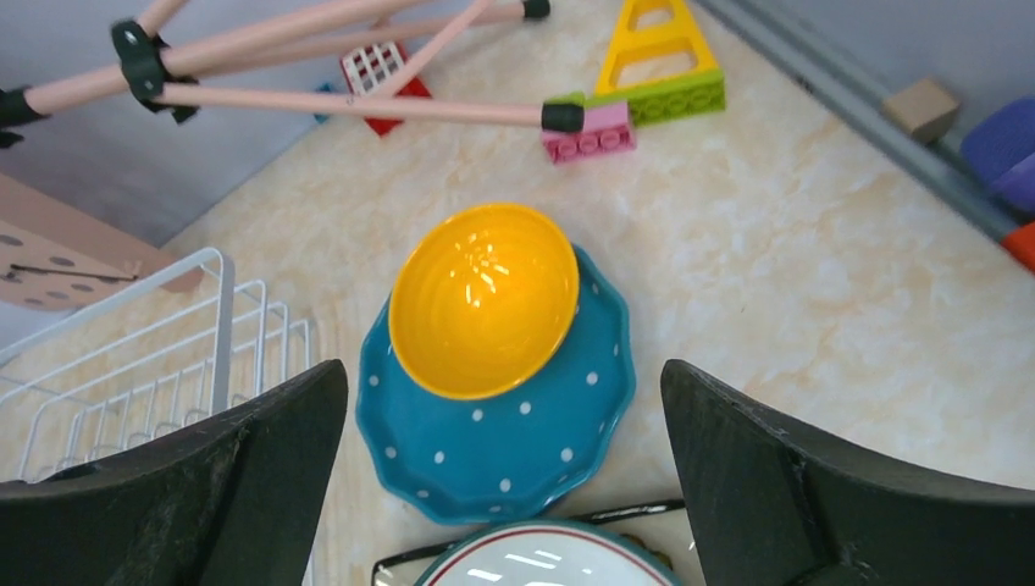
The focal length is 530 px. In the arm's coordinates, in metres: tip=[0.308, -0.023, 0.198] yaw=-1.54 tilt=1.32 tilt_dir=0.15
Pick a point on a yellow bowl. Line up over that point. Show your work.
Yellow bowl: at (486, 283)
Where the gripper would land: (641, 456)
Error right in the picture ≈ -0.089 m
Error up in the picture ≈ 0.116 m
Picture right, in the arm's axes = (cos(yaw), sin(yaw)) = (cos(-1.54), sin(-1.54)) = (0.031, -1.000)
Picture up, in the arm's axes = (-sin(yaw), cos(yaw)) = (1.000, 0.031)
Move = error right · picture right + error up · picture up = -0.089 · (0.031, -1.000) + 0.116 · (1.000, 0.031) = (0.113, 0.093) m
Target = tip + move = (0.308, -0.023) + (0.113, 0.093) = (0.421, 0.070) m
Distance to move = √(0.113² + 0.093²) = 0.146 m
Lined up to begin with (within 0.02 m)? 0.146 ≥ 0.02, so no
